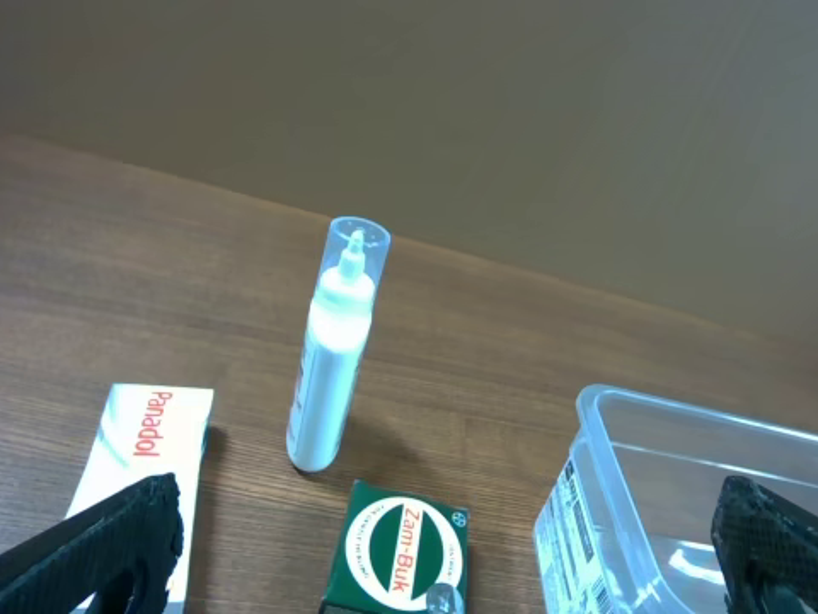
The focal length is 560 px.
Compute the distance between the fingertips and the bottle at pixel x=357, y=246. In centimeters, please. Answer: 17.7
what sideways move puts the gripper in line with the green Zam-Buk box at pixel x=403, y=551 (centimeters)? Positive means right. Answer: -2.2
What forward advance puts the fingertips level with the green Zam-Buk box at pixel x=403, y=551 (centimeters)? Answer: 10.6
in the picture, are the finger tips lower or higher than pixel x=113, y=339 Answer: lower
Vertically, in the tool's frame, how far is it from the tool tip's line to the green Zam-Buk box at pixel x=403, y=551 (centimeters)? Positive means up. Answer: -13.8
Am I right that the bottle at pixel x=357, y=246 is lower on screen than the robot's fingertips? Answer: no
